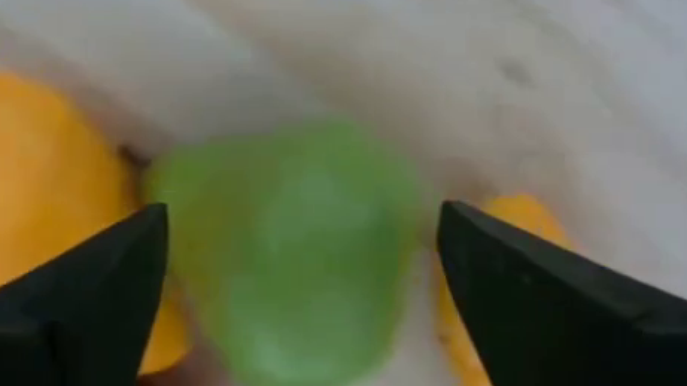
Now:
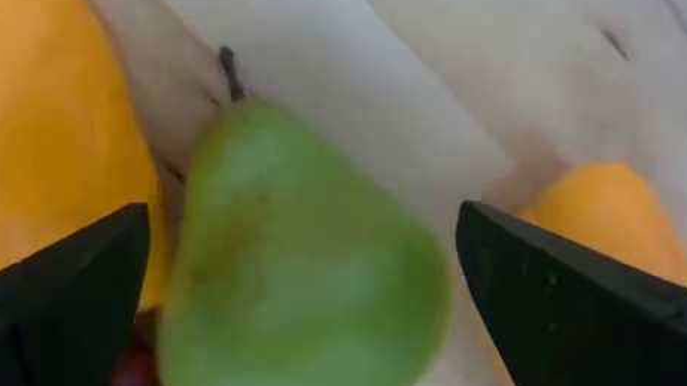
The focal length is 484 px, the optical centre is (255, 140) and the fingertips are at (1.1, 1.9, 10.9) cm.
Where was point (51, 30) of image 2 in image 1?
[59, 151]
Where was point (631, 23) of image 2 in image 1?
[531, 58]
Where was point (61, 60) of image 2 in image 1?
[69, 178]
